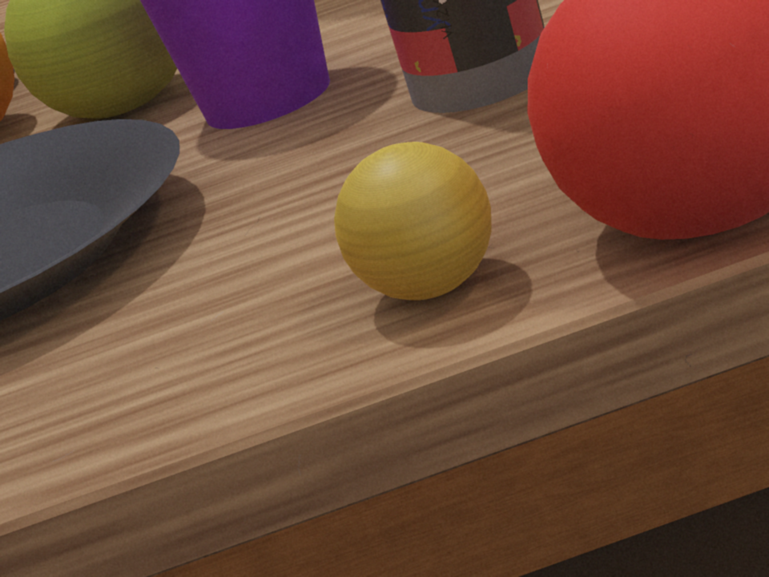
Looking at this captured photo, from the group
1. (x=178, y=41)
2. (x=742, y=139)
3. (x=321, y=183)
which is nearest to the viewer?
(x=742, y=139)

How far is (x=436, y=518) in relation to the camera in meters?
1.352

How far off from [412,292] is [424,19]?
153 millimetres

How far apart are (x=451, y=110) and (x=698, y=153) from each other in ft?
0.608

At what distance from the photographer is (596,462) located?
1.356 m

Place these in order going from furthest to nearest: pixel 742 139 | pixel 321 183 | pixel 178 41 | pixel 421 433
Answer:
pixel 178 41 > pixel 321 183 > pixel 421 433 > pixel 742 139

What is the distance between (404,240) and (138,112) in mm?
301

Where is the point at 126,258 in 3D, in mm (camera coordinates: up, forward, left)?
(10, 452, 89)

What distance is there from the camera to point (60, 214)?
0.500 meters

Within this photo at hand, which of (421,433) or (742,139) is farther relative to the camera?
(421,433)

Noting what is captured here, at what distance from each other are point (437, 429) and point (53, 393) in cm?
11.9

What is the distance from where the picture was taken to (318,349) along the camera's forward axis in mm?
354

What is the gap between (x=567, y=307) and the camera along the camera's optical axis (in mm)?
334

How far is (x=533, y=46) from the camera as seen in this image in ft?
1.565

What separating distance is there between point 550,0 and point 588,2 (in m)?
0.250

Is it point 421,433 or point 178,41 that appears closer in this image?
point 421,433

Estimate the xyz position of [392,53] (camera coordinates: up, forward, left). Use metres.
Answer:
(0.102, 0.565, -0.003)

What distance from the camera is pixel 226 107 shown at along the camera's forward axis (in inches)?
21.03

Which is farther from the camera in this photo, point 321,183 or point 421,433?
point 321,183

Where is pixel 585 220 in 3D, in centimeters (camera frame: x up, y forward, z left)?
(1.9, 37.3, -5.8)

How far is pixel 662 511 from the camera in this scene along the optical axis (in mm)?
1396

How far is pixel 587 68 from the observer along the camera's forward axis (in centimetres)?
31.2

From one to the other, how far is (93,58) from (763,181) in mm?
340
